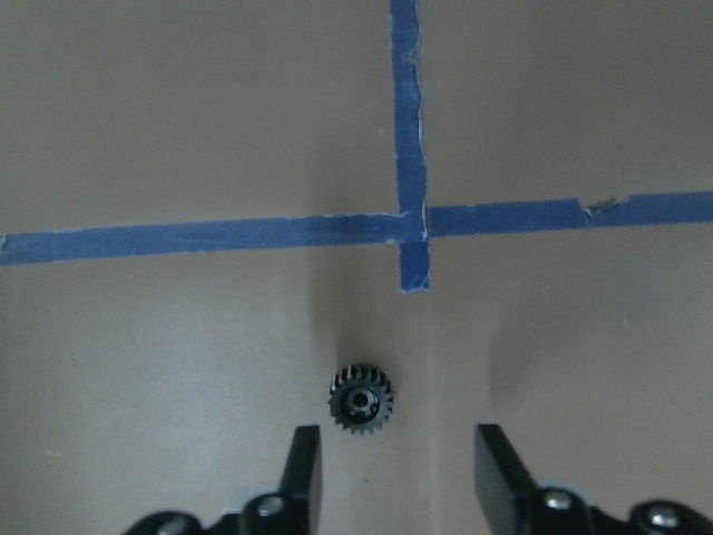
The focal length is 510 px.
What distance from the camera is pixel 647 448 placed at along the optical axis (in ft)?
0.596

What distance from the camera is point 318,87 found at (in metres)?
0.163

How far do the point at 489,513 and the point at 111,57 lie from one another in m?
0.175

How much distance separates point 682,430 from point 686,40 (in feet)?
0.431

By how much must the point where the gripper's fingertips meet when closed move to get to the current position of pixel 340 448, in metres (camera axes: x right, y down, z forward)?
(-0.019, 0.005, 0.021)

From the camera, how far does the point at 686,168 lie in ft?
0.549

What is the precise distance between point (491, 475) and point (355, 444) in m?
0.059

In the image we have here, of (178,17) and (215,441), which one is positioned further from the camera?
(215,441)

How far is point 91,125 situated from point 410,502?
0.548 feet

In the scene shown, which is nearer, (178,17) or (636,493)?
(178,17)

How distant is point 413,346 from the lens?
0.576 ft

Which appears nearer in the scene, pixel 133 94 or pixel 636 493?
pixel 133 94

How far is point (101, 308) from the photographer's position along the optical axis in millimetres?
173

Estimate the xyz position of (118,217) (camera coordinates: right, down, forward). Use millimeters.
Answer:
(-80, -15, 169)

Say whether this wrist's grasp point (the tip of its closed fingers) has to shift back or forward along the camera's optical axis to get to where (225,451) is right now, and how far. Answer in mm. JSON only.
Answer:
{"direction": "forward", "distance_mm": 21}

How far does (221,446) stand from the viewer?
0.181m

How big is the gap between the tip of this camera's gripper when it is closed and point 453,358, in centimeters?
3.8

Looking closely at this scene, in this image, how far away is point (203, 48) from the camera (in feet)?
0.529

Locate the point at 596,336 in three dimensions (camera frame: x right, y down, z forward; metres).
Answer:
(0.080, 0.025, 0.175)

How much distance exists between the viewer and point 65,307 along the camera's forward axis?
0.568 feet

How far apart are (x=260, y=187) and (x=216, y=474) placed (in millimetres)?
102

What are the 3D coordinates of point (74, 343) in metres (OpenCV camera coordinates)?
(-0.098, 0.027, 0.175)

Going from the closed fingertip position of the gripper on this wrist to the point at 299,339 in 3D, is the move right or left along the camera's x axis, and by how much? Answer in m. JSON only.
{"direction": "left", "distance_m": 0.033}

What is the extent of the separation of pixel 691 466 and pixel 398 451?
0.105 m

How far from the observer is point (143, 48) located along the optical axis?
6.35 inches
